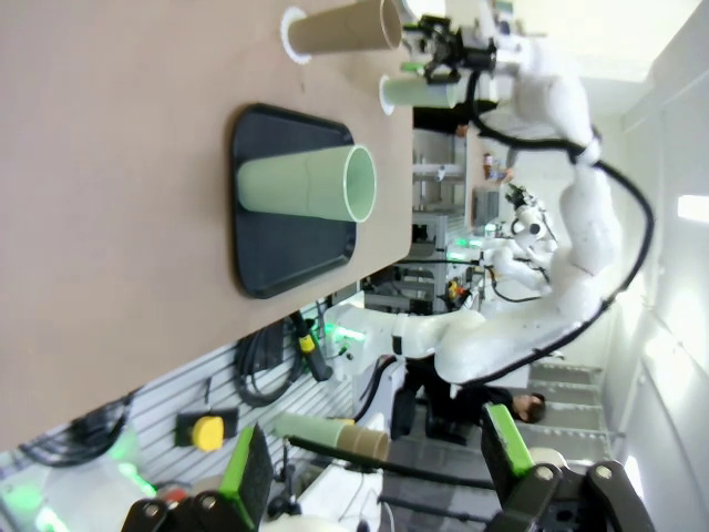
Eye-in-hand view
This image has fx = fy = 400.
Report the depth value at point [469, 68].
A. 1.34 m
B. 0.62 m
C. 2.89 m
B.
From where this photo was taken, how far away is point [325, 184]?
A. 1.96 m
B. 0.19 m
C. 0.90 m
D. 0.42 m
D.
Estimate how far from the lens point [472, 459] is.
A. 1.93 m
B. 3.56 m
B.
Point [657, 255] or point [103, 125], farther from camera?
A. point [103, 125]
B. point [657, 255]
B.
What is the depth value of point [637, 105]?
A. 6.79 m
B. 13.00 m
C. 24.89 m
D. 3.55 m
D.
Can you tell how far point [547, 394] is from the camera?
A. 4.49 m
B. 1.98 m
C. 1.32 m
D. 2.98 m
A.
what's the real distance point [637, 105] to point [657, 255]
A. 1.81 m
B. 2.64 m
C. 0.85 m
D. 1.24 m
A.
